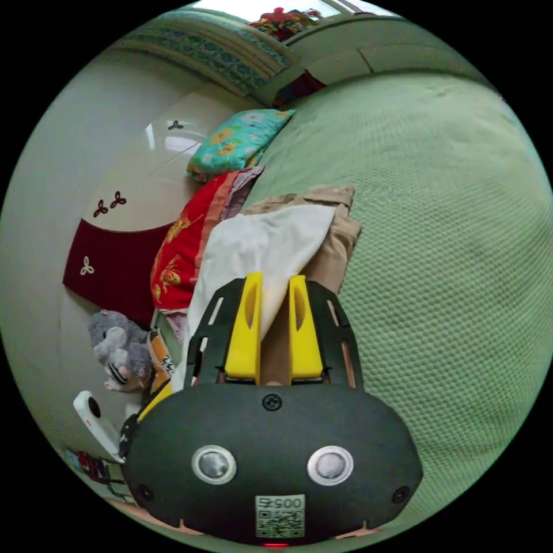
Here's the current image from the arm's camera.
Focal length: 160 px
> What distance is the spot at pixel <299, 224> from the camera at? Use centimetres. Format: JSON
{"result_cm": 21.0}
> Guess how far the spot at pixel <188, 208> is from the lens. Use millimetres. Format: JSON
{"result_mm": 506}
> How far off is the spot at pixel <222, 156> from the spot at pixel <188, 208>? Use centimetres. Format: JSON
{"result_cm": 25.3}
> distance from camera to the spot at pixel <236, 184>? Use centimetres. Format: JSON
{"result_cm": 47.0}
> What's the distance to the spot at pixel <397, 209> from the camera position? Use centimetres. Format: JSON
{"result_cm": 15.8}
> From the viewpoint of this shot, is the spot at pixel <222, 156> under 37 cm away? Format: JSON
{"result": false}
